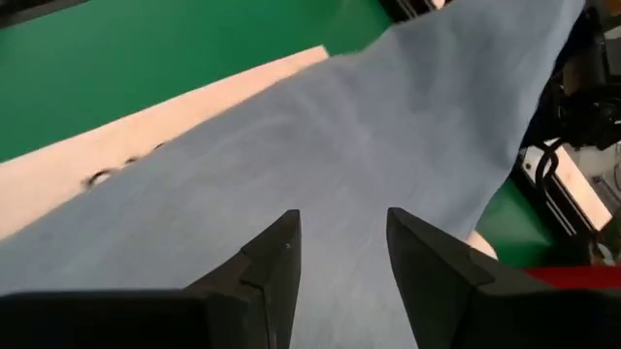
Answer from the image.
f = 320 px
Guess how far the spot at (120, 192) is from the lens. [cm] 19 cm
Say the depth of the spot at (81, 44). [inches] 8 in
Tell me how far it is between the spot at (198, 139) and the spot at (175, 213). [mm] 57 mm
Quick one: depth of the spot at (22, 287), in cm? 16 cm
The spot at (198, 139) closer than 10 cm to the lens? No
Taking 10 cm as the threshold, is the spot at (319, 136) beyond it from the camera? Yes
